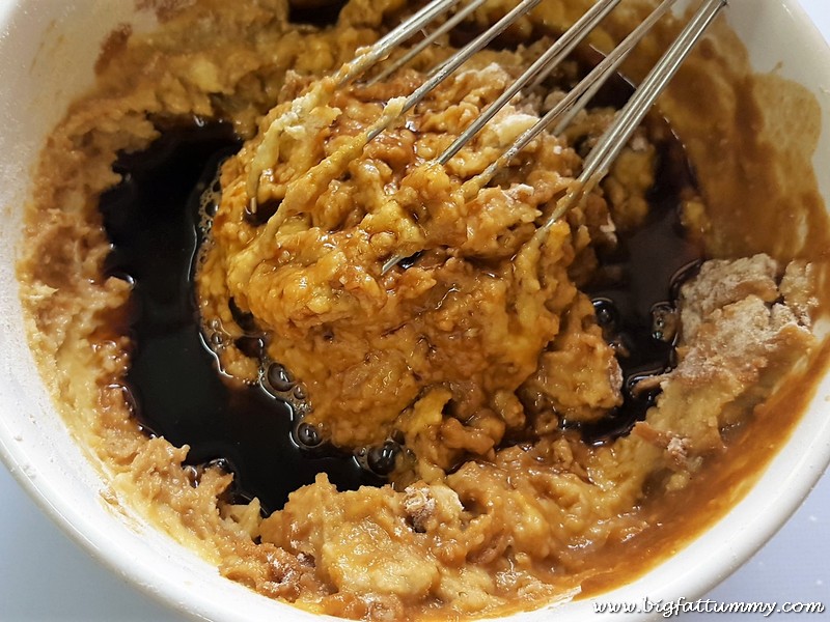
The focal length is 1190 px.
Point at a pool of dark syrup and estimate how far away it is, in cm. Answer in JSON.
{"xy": [261, 414], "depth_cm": 31.3}
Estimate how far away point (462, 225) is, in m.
0.279
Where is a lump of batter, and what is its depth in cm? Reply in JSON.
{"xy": [439, 295], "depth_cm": 29.1}
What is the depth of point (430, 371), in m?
0.298
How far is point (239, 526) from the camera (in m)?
0.288
